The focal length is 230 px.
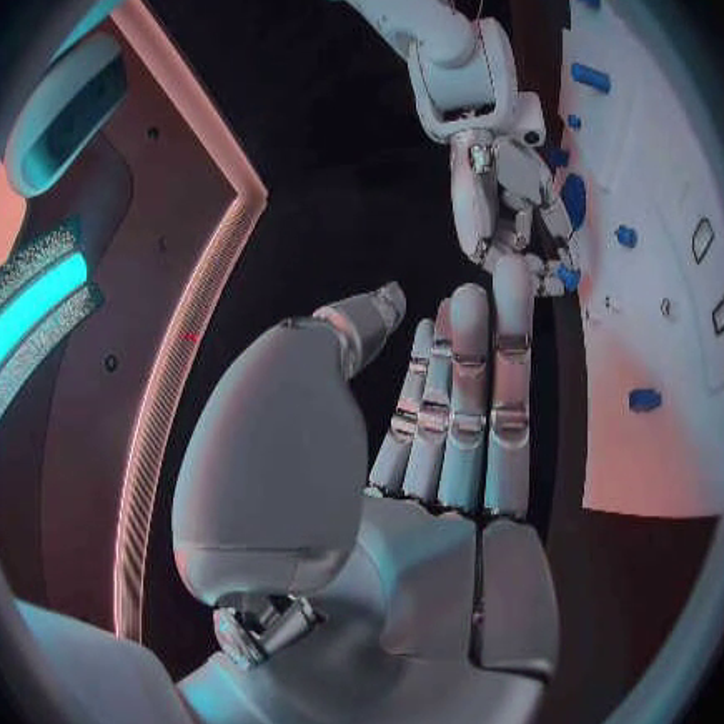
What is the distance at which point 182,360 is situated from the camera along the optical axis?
1.07 meters

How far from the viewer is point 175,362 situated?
103.1 centimetres

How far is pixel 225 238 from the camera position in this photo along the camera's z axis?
134.1cm

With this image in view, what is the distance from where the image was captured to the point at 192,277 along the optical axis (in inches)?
45.46

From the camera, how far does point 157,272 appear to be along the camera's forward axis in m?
0.92

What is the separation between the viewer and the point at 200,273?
1180 millimetres

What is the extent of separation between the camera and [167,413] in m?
0.97

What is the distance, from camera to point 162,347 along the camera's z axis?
97.6cm
